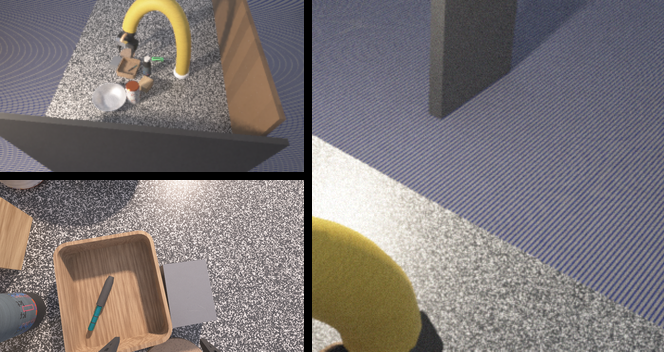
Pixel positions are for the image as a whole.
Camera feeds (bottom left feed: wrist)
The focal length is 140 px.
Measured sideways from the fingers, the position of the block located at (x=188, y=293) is 3 centimeters to the right.
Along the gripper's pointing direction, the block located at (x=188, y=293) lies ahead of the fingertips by 3 centimeters.
